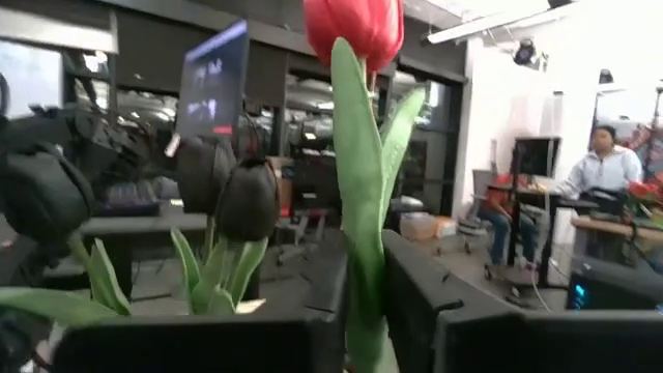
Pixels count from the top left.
How much lateral travel brings the tool tip in line with the red tulip @ 365,21?
0.1 cm left.
Find the gripper displacement, left-right and up-down in the camera view, that aligns it with the green leaf @ 397,134.
A) 0.9 cm right, then 3.3 cm down
B) 0.9 cm right, then 3.3 cm up
B
Would moving the gripper 6 cm in its pointing direction leave it still before the red tulip @ 365,21?
A) No
B) Yes
A
Distance the end effector must still advance to come level with the green leaf @ 397,134?
1.4 cm.
In the wrist cam, what up/down offset separates the end effector's pointing axis from the red tulip @ 365,21?
A) 6.9 cm up
B) 6.9 cm down
A
